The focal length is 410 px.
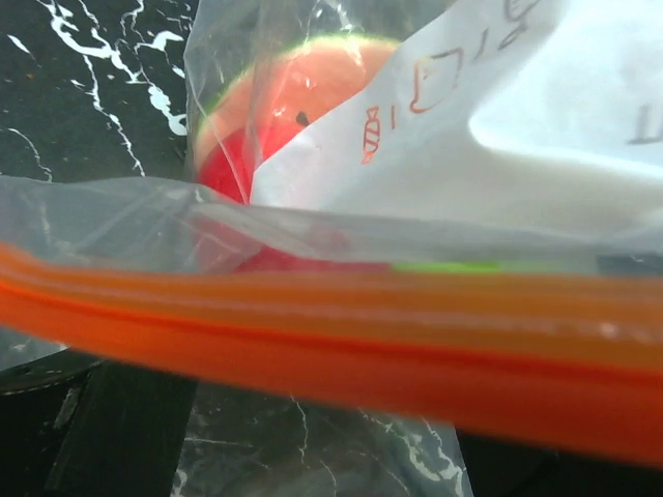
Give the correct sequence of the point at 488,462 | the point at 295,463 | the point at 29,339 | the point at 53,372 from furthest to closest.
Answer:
1. the point at 295,463
2. the point at 29,339
3. the point at 488,462
4. the point at 53,372

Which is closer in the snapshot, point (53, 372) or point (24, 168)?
point (53, 372)

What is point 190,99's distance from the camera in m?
0.195

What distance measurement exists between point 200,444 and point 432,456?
111mm

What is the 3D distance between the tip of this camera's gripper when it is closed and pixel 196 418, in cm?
7.3

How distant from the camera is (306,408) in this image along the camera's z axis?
0.600 feet

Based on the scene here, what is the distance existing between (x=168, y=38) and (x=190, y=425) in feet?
0.603

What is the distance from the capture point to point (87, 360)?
8.4 centimetres

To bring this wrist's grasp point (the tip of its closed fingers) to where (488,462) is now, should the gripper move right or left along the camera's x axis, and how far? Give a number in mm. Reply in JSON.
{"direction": "right", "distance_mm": 41}

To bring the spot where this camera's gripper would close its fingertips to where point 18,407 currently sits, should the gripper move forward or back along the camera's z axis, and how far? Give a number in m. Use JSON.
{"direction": "back", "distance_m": 0.093}

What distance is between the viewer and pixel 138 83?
0.192 metres

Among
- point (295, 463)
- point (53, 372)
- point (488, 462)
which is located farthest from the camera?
point (295, 463)

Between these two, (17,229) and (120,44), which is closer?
(17,229)

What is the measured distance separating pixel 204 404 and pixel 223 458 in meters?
0.023

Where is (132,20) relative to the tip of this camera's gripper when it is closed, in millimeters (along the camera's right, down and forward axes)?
(-93, -133, 49)

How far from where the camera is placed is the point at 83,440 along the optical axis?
0.235ft

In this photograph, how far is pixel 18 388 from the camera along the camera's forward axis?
0.200ft

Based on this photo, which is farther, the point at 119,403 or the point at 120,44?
the point at 120,44

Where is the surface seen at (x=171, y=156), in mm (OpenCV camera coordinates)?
(-71, -44, 189)

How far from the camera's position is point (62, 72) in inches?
7.10

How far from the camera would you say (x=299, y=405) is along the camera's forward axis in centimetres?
18.2

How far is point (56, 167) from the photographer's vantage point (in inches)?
6.70

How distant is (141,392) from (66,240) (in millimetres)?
102

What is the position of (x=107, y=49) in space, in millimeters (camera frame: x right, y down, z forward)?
(-103, -96, 190)

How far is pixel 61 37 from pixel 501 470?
0.777 feet

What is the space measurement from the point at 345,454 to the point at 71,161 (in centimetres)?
17.7

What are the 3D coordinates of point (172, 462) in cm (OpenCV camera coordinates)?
(-4.3, 5.9, 11.3)
